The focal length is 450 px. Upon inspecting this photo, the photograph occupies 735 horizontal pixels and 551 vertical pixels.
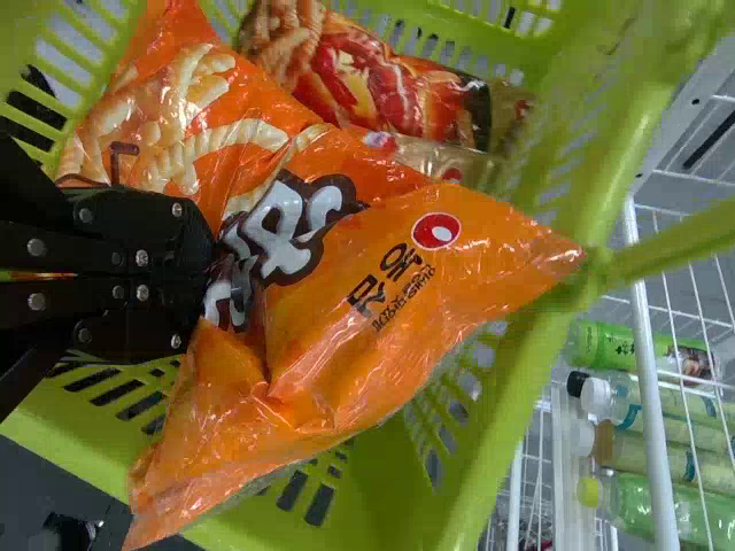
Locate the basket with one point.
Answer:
(620, 103)

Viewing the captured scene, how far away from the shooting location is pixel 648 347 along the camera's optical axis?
32.6 centimetres

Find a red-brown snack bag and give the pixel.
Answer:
[391,92]

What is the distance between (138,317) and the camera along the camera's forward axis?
0.442ft

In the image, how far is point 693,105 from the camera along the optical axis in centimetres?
33.5

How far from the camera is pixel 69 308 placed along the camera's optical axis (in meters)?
0.112

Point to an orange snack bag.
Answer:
(379, 310)

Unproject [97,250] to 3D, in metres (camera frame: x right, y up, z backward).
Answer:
(-0.075, 0.006, -0.122)

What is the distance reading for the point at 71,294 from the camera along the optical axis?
4.46 inches

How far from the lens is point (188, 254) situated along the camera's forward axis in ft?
0.513

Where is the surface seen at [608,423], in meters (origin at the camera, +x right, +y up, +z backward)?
(0.284, -0.182, -0.543)

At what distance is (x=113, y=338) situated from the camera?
0.414 feet

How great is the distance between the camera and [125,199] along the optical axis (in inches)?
5.22
